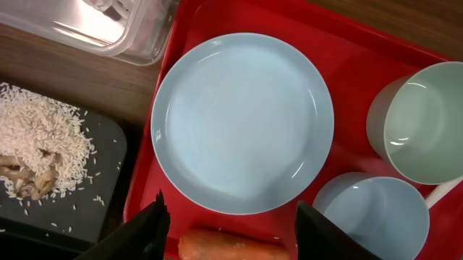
**Question:** The light blue plate at x=243, y=121 width?
Options: 18.6 cm | 8.6 cm
**Answer:** 18.6 cm

**Question:** Quick one: depth of the light blue plate at x=243, y=121?
Options: 38.3 cm | 25.5 cm | 57.4 cm
**Answer:** 25.5 cm

**Question:** how far away is the carrot at x=205, y=245 from the camera in this shot
Options: 11.9 cm | 24.7 cm
**Answer:** 24.7 cm

